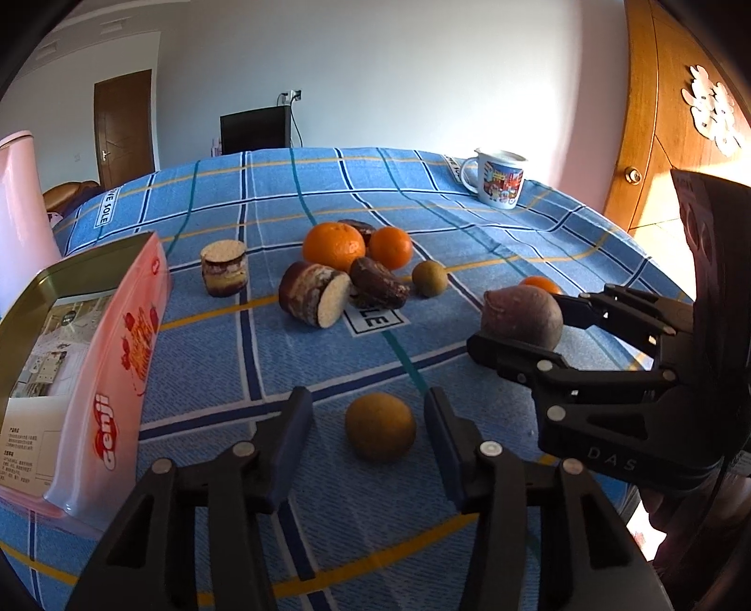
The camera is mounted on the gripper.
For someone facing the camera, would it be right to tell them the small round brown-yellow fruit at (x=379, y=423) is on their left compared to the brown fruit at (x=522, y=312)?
no
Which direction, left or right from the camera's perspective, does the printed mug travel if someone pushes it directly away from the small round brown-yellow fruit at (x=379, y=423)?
right
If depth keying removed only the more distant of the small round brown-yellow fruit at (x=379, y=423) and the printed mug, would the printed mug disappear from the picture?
yes
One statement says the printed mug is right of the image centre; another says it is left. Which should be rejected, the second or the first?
the second
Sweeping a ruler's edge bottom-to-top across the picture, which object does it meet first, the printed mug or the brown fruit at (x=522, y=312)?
the brown fruit
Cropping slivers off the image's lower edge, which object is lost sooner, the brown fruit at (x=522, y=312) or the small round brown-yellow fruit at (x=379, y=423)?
the small round brown-yellow fruit
